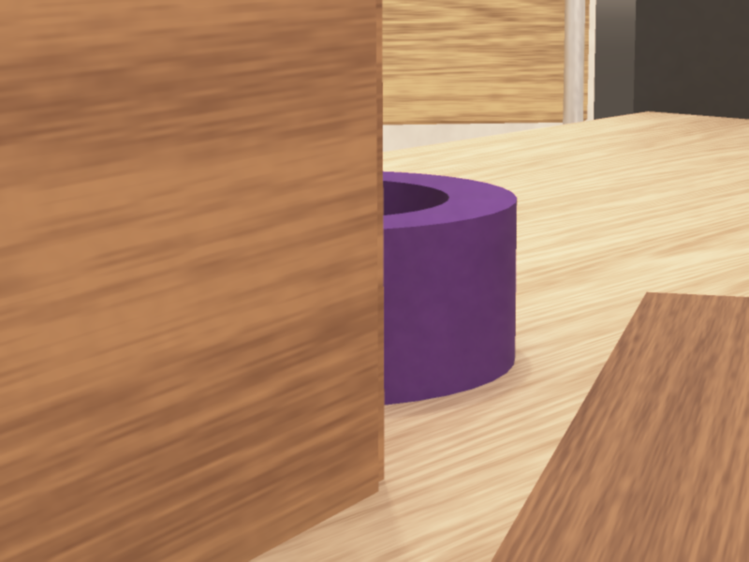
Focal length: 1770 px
i need the depth for the spot at (737,368)
[A] 510 mm
[B] 808 mm
[C] 2028 mm
[D] 1280 mm
Answer: [A] 510 mm
how far past the spot at (233,340) is the spot at (392,244), depth-wise
[A] 194 mm
[B] 511 mm
[C] 315 mm
[D] 119 mm
Answer: [D] 119 mm
From this vantage point, how far off is the spot at (108,225)?
[A] 310 mm
[B] 164 mm
[C] 86 mm
[D] 589 mm
Answer: [A] 310 mm
Depth estimate for the spot at (382,333), please.
[A] 404 mm
[B] 688 mm
Answer: [A] 404 mm
What distance is the spot at (98,436) from the camera at?
[A] 191 mm
[B] 314 mm
Answer: [B] 314 mm
